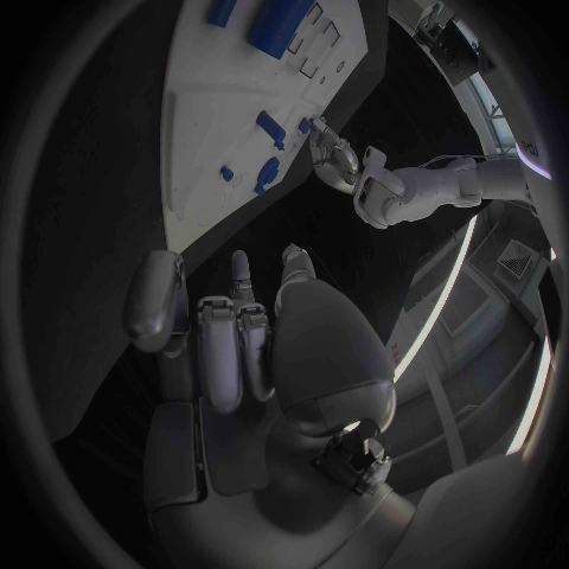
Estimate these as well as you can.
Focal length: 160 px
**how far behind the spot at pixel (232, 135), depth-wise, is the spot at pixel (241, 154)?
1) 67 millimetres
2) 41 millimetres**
2

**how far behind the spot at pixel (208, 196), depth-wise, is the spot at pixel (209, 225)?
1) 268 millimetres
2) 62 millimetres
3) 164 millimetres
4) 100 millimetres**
2

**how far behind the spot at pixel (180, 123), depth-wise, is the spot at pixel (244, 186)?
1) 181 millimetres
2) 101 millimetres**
1

